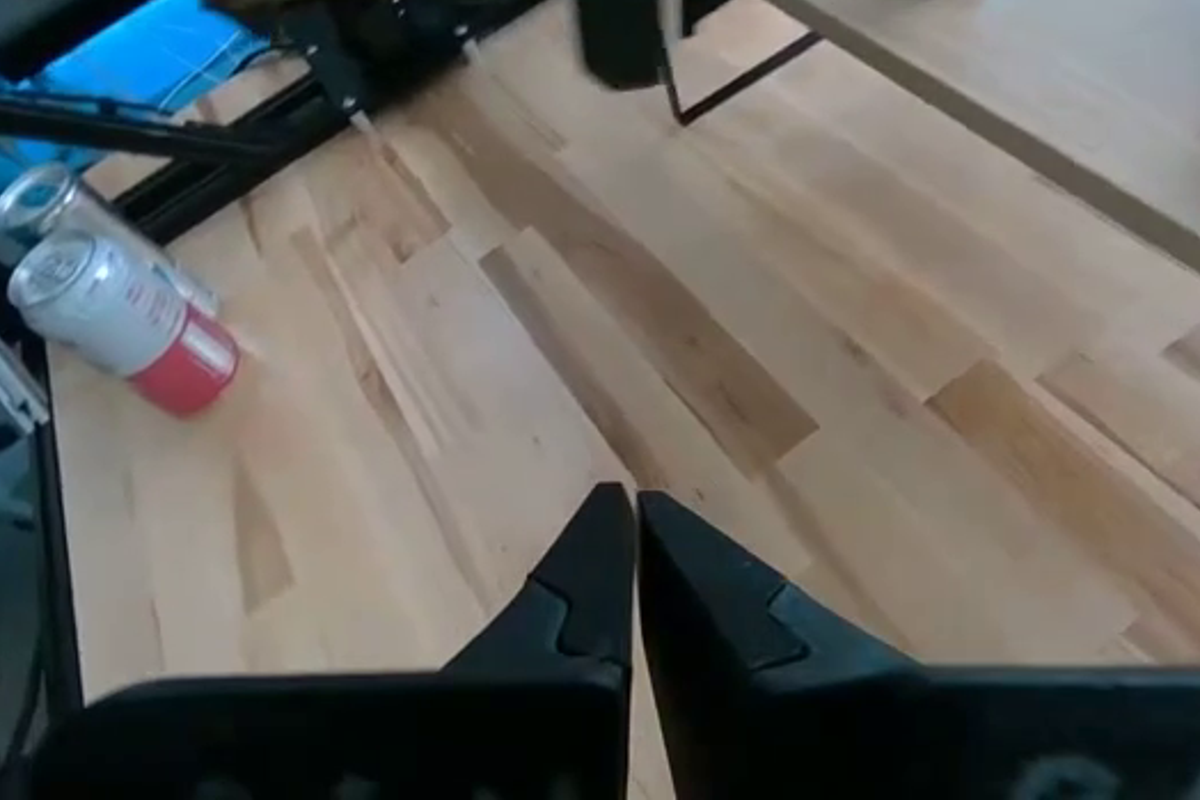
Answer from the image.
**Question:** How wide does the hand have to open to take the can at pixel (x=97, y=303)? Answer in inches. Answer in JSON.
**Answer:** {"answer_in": 2.5}

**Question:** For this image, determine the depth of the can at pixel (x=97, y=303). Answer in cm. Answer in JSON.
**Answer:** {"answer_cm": 40.4}

